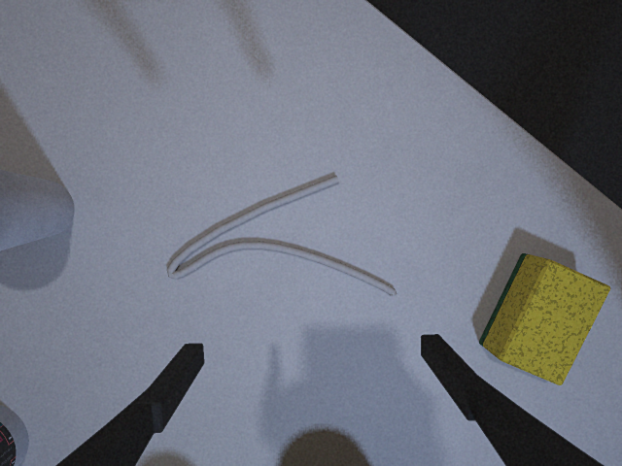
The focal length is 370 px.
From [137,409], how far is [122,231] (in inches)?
10.41

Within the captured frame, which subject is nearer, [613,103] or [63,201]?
[63,201]

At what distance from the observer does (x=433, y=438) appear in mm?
339

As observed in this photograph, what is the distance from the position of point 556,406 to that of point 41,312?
1.526 ft

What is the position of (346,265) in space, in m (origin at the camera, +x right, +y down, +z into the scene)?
(0.030, 0.028, 0.317)

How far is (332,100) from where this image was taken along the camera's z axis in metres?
0.31

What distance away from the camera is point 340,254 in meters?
0.32

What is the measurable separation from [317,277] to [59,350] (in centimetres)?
23.2

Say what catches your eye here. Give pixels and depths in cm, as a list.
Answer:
- sponge (543, 317): 29.3 cm

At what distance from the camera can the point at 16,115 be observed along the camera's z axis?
303mm

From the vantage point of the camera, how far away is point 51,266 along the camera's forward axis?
1.033 feet

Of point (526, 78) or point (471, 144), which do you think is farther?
point (526, 78)

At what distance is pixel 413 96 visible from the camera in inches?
12.23

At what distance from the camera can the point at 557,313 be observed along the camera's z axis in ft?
0.96

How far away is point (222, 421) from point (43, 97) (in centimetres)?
31.3

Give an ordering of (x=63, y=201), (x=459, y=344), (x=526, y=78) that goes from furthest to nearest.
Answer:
(x=526, y=78) → (x=459, y=344) → (x=63, y=201)

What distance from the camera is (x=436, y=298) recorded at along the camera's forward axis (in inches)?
12.88

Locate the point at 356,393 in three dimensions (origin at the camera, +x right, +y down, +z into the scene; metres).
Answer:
(0.041, 0.144, 0.333)
